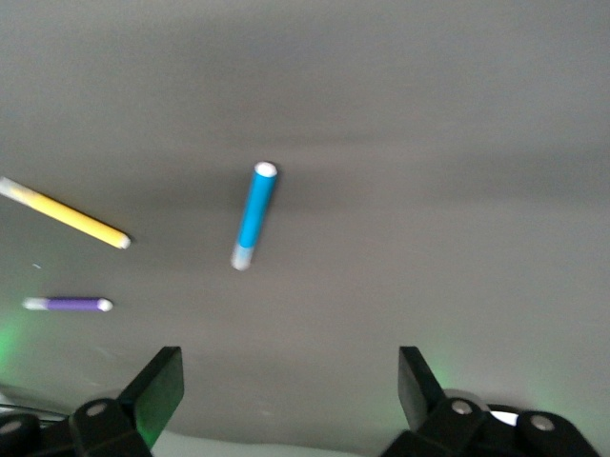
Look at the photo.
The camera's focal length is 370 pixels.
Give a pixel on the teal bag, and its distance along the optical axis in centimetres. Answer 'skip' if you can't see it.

skip

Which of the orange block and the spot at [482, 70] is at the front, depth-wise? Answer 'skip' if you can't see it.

skip

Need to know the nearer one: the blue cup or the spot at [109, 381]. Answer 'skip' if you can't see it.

skip

